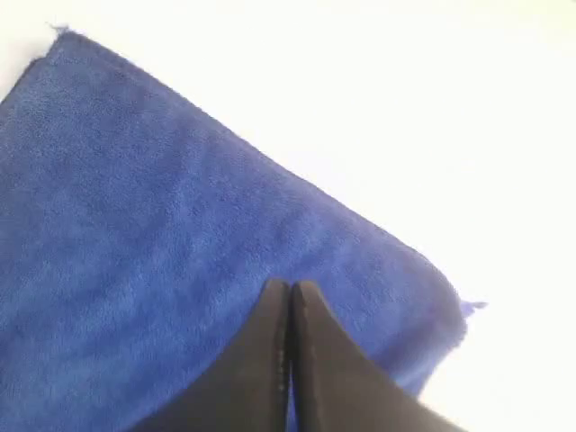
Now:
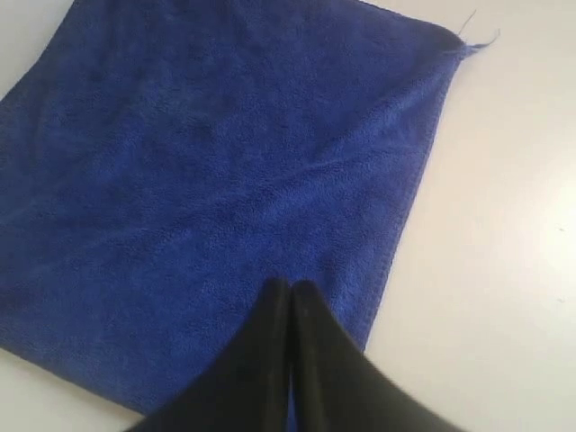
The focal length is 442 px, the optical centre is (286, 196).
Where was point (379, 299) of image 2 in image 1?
out of view
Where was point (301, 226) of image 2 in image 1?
out of view
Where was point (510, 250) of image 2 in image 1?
out of view
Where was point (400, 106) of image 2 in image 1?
hidden
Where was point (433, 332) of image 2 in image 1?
out of view
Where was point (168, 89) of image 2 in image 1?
[58, 335]
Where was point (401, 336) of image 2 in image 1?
out of view
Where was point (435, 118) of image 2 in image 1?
hidden
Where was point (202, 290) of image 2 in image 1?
out of view
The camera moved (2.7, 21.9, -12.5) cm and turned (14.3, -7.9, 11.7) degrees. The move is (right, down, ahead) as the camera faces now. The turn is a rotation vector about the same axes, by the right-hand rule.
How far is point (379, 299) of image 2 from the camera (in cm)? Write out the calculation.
Match in image 1: out of view, so can't triangulate
Depth by eye ≈ 27.3 cm
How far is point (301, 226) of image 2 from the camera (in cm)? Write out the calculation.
Match in image 1: out of view, so can't triangulate
Depth by eye ≈ 28.3 cm
